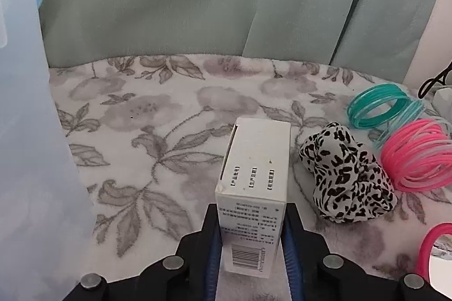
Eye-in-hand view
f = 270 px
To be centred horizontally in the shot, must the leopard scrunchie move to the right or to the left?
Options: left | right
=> left
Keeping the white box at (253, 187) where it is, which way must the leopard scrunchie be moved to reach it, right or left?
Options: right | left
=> left
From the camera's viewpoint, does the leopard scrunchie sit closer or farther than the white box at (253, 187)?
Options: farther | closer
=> farther
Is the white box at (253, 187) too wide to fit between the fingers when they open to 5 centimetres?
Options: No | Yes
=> No
